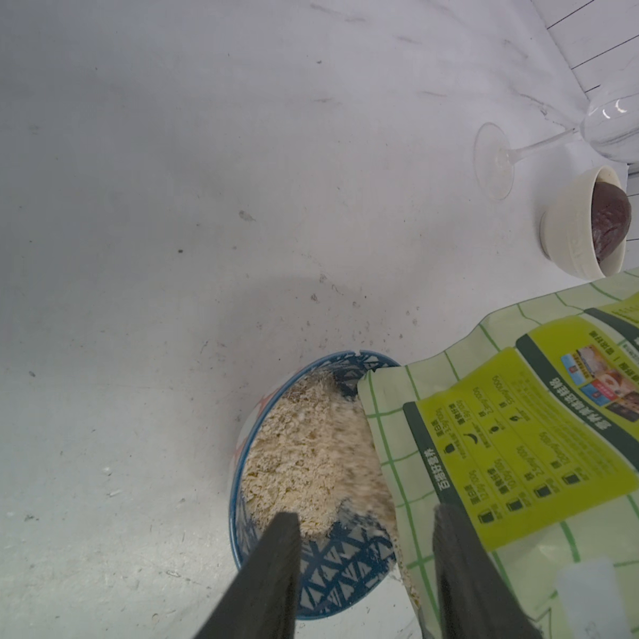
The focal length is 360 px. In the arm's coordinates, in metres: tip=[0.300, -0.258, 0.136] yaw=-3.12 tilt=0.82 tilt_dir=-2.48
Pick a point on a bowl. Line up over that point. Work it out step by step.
Bowl: pixel (344, 562)
Going straight down, the gripper lands at: (244, 453)
Offset right in the picture ~ 0.061 m
Offset up in the picture ~ -0.072 m
Picture right, in the arm's axes = (cos(yaw), sin(yaw)) = (cos(-3.12), sin(-3.12)) = (-1.000, -0.022)
Picture up, in the arm's axes = (-sin(yaw), cos(yaw)) = (0.022, -1.000)
Move = offset right * picture right + offset up * picture up = 0.061 * (-1.000, -0.022) + (-0.072) * (0.022, -1.000) = (-0.063, 0.071) m
Goal = tip + move = (0.300, -0.258) + (-0.063, 0.071) = (0.237, -0.187) m
Distance to move = sqrt((-0.063)**2 + 0.071**2) = 0.095 m
Lined up to begin with (within 0.02 m)? 0.095 >= 0.02, so no
